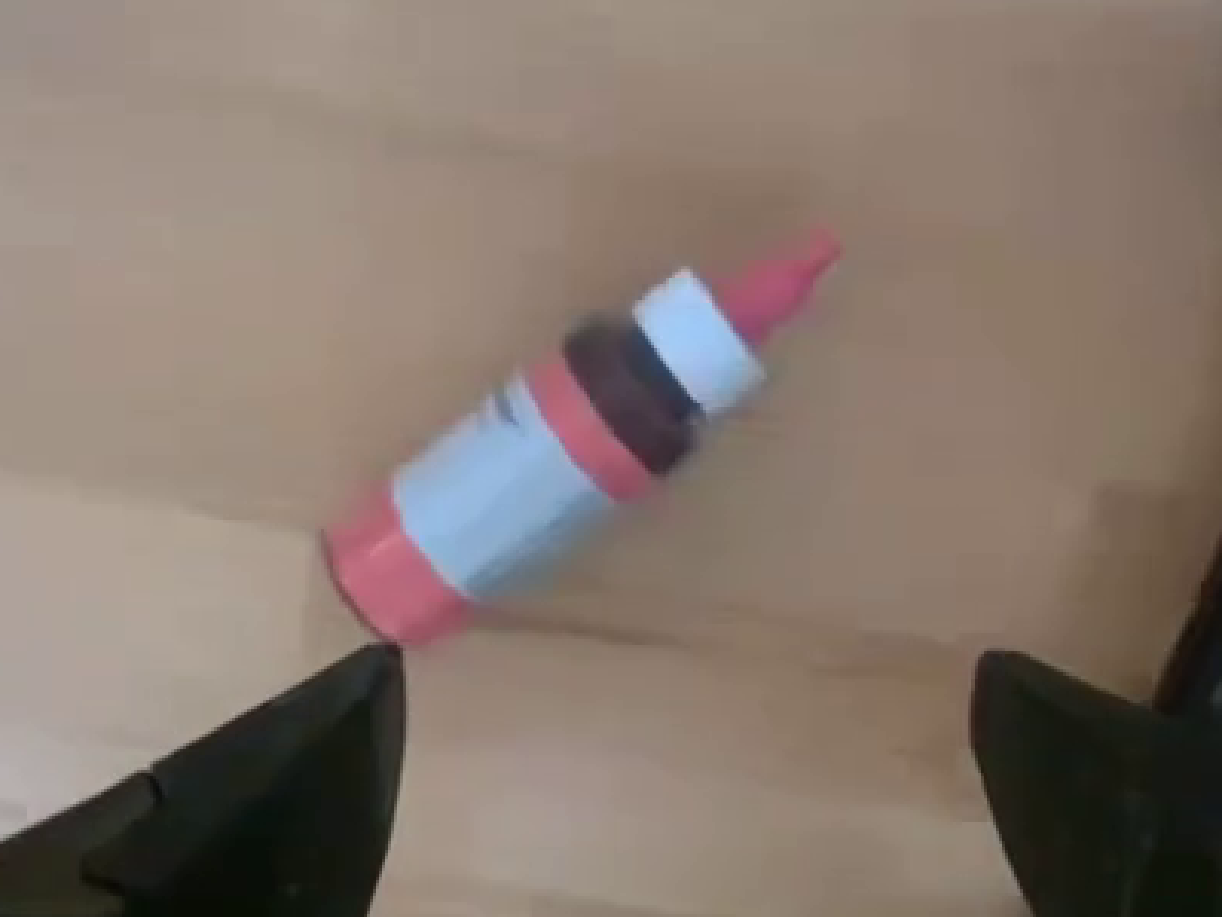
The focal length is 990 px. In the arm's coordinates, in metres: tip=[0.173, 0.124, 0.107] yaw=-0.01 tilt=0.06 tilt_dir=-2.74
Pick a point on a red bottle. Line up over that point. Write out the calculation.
Red bottle: pixel (551, 441)
Spot straight below the gripper: (690, 429)
Offset right in the picture ≈ -0.028 m
Offset up in the picture ≈ -0.001 m
Picture right, in the arm's axes = (cos(yaw), sin(yaw)) = (cos(-0.01), sin(-0.01)) = (1.000, -0.010)
Picture up, in the arm's axes = (-sin(yaw), cos(yaw)) = (0.010, 1.000)
Move = offset right × picture right + offset up × picture up = -0.028 × (1.000, -0.010) + (-0.001) × (0.010, 1.000) = (-0.028, -0.001) m
New position = tip + move = (0.173, 0.124) + (-0.028, -0.001) = (0.145, 0.123) m
Length of the move = √((-0.028)² + (-0.001)²) = 0.028 m
Already lined up (within 0.02 m)? 0.028 ≥ 0.02, so no
